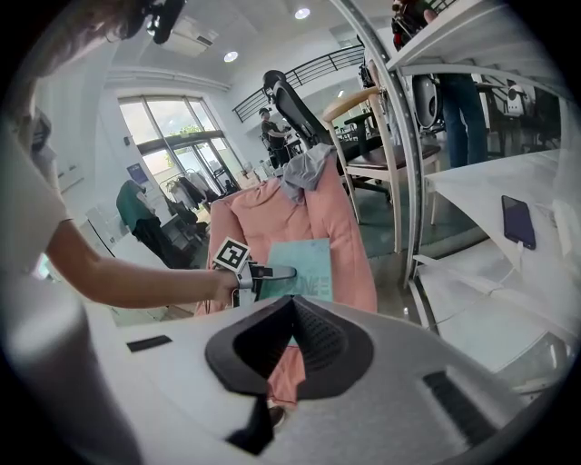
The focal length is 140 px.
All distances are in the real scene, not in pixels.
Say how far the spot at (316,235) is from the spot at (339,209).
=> Looks like 14.5 cm.
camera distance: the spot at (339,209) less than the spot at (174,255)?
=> yes
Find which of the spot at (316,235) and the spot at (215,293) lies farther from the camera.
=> Farther: the spot at (316,235)
